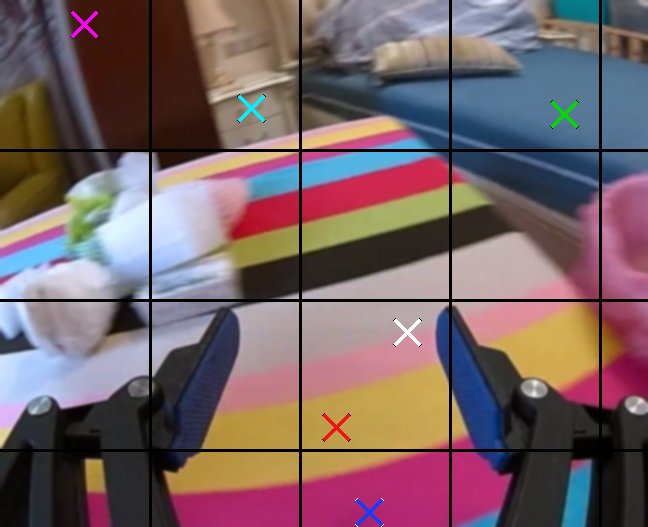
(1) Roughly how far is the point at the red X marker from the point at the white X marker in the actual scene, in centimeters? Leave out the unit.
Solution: 7.2
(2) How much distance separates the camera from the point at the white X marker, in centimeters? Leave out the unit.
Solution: 21.5
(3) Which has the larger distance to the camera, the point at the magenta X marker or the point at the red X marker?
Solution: point at the magenta X marker
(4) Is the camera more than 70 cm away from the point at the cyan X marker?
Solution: Yes
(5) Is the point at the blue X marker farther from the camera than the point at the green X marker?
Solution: No
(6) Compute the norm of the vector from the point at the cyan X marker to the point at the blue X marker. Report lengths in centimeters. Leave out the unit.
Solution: 167.9
